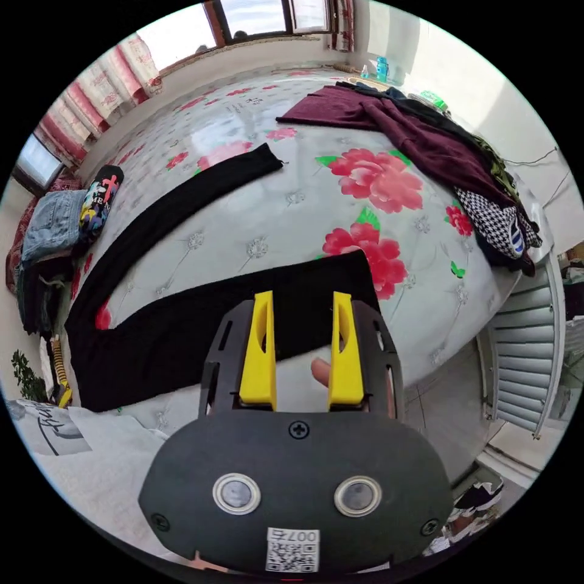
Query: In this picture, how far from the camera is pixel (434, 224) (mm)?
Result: Roughly 287 mm
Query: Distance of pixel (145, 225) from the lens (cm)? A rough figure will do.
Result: Roughly 35 cm
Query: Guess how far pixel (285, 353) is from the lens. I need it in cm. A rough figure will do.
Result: Roughly 27 cm
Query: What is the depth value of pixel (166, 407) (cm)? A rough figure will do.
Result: Roughly 26 cm
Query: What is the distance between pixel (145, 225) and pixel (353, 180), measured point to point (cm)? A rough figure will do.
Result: Roughly 55 cm
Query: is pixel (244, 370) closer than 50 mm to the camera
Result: No
